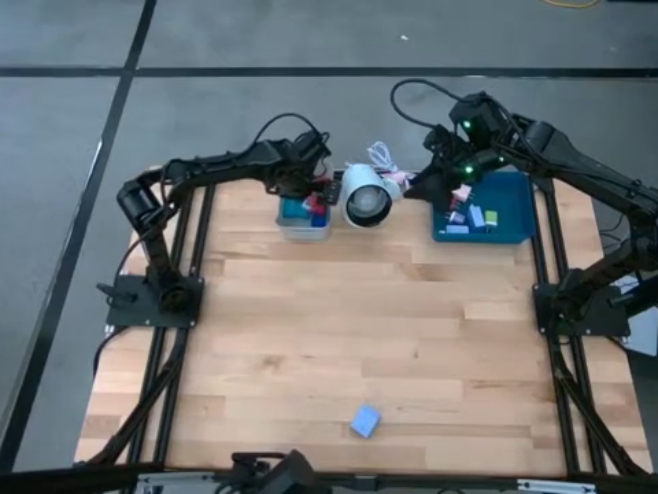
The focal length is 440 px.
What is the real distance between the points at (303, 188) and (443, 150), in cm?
36.1
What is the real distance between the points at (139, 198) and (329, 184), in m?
0.41
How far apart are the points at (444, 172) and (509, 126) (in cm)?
13.1
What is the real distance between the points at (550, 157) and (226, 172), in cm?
53.4
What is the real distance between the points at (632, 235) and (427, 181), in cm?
32.7
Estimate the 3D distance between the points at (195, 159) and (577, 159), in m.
0.62
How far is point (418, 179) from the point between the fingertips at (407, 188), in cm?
3.0
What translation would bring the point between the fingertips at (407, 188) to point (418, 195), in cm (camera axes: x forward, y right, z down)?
-4.2, 1.6, 1.8
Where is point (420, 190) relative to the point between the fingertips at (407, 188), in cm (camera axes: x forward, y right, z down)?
-5.1, 1.7, 0.9
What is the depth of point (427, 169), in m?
0.84
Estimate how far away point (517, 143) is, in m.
0.67
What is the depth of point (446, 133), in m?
0.76
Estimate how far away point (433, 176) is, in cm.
73.4
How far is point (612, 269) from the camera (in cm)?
78.7
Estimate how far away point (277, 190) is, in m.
1.02
